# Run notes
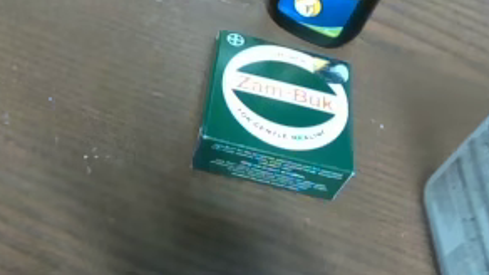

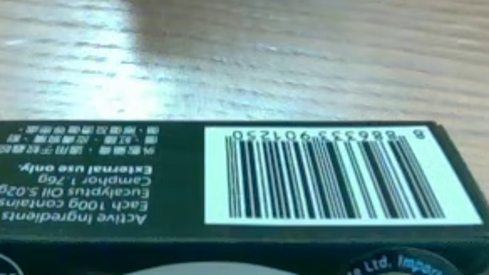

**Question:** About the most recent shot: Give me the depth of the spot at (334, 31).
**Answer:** Estimated at 161 mm.

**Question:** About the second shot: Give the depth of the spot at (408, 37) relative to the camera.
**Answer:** The camera is 165 mm from the spot at (408, 37).

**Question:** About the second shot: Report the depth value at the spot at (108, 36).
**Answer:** The depth is 156 mm.

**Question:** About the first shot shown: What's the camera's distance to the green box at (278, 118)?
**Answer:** The green box at (278, 118) sits about 229 mm away.

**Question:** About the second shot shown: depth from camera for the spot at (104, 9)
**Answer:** 152 mm.

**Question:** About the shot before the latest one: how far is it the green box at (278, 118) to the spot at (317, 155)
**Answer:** That's roughly 22 mm.

